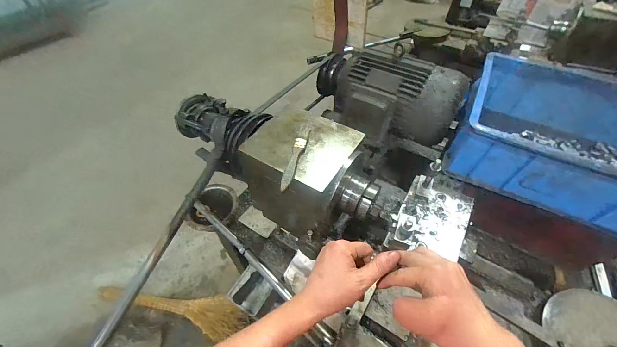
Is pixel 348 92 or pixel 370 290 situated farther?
pixel 348 92

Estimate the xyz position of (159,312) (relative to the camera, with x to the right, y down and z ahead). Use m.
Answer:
(-0.702, 0.656, 1.240)

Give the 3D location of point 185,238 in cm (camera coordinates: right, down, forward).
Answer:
(-71.6, 37.7, 153.0)

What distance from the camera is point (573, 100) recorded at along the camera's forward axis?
2.060ft

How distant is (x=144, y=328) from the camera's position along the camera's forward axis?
47.44 inches

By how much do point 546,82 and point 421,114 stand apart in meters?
0.307

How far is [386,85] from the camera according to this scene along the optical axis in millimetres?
647

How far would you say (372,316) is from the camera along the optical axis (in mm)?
420

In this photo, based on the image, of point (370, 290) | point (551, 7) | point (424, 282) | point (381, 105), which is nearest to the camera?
point (424, 282)

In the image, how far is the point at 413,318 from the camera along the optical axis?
25.9 centimetres

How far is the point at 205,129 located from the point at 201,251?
3.495ft

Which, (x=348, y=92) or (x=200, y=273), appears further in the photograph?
(x=200, y=273)

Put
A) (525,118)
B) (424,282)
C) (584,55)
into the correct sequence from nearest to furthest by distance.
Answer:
(424,282)
(525,118)
(584,55)

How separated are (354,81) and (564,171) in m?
0.458

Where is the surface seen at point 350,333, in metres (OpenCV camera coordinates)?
(0.063, 0.241, 0.397)

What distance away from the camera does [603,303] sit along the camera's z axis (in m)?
0.436

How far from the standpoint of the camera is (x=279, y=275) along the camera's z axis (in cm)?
64.7

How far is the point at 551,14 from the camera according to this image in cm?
200.6

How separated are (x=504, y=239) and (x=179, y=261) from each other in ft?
4.755

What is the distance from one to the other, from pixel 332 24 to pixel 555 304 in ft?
3.043

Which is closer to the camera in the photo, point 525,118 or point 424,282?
point 424,282

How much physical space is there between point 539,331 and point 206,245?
140.3 centimetres

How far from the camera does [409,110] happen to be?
642 millimetres
